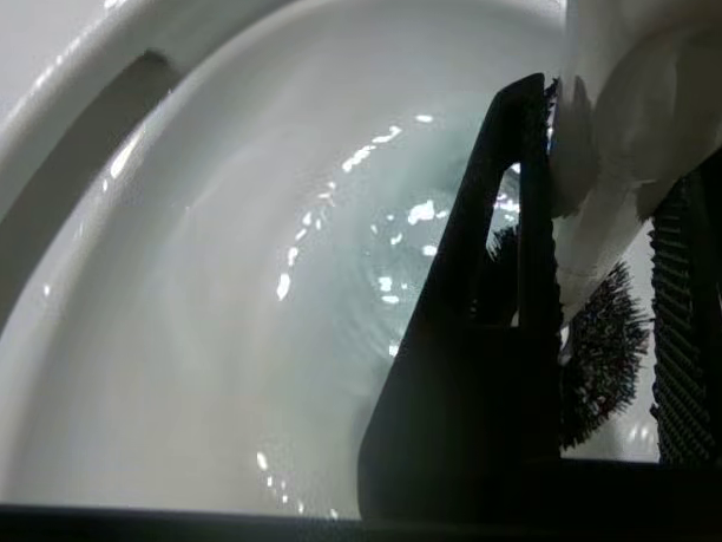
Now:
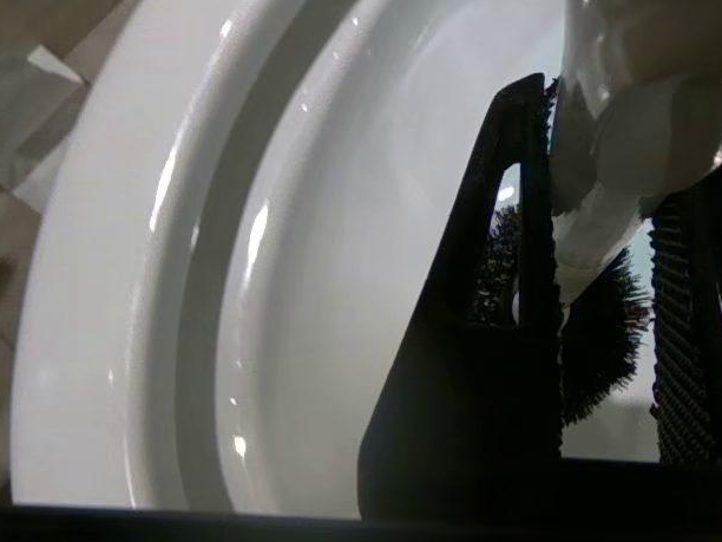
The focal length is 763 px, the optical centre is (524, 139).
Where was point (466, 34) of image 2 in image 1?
[244, 178]
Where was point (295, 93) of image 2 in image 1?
[29, 278]
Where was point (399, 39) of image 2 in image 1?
[161, 197]
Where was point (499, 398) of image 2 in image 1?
on the gripper
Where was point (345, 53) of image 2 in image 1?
[90, 225]
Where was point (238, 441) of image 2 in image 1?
out of view
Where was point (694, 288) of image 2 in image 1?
on the gripper
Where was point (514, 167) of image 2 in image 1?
on the gripper
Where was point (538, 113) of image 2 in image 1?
on the gripper
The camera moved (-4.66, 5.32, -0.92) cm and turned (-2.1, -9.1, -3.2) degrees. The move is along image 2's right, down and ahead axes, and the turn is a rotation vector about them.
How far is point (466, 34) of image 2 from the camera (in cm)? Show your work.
Same point in image 1: (244, 178)
Lens distortion: small
Corrected for the turn = (244, 178) rotated by (2.1, 9.1, 3.2) degrees = (374, 137)
Disparity in y = 137 - 34 = 103 px
Pixels from centre = 137 - 139 = -2 px
Depth = (focal length × move down - pixels from centre × move ahead) / disparity = (763 × 5.32 - (-2) × (-0.92)) / 103 = (4059.16 - 1.84) / 103 = 4057.32 / 103 = 39.4 cm
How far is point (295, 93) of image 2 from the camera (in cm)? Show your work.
Same point in image 1: (29, 278)
Lens distortion: small
Corrected for the turn = (29, 278) rotated by (2.1, 9.1, 3.2) degrees = (183, 217)
Disparity in y = 217 - 93 = 124 px
Pixels from centre = 217 - 139 = 78 px
Depth = (focal length × move down - pixels from centre × move ahead) / disparity = (763 × 5.32 - 78 × (-0.92)) / 124 = (4059.16 - (-71.76)) / 124 = 4130.92 / 124 = 33.3 cm
